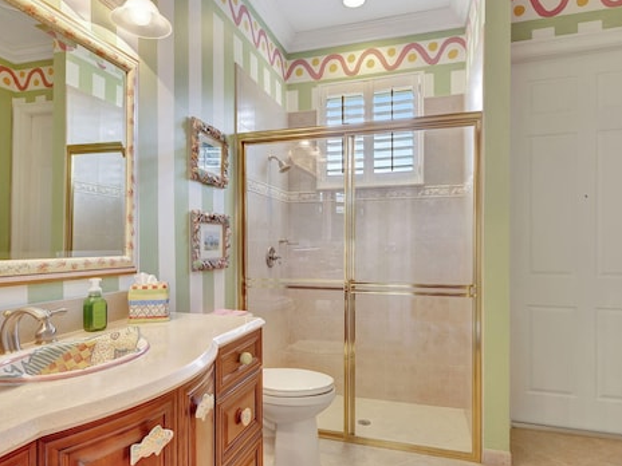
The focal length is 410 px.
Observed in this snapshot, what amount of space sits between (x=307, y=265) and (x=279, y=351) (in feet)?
2.08

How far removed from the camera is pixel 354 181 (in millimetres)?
2645

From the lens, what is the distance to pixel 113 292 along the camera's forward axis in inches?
61.1

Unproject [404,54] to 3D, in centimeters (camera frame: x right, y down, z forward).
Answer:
(73, -141, 329)

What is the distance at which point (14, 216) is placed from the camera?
119cm

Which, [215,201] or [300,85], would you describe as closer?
[215,201]

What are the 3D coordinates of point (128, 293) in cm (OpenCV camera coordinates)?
(-72, 24, 158)

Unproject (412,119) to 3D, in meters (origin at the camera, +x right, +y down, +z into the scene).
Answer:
(0.58, -0.65, 2.38)

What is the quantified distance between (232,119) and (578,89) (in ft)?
7.00

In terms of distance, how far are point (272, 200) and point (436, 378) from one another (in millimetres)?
1641

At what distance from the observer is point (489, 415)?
7.12 feet

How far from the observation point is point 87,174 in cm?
146

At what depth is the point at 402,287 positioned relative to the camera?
2.55 metres

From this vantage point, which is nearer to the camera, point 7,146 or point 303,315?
point 7,146

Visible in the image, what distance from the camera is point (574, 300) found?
2557mm

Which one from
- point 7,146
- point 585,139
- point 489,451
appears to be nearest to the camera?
point 7,146

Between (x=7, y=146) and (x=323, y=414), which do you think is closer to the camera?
(x=7, y=146)

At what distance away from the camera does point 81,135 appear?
1.43m

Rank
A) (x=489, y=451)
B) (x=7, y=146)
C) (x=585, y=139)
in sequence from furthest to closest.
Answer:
(x=585, y=139) > (x=489, y=451) > (x=7, y=146)

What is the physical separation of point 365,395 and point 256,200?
4.89 feet

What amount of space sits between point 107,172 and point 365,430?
6.73ft

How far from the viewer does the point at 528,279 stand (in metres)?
2.62

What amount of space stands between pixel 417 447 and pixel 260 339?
1.30 m
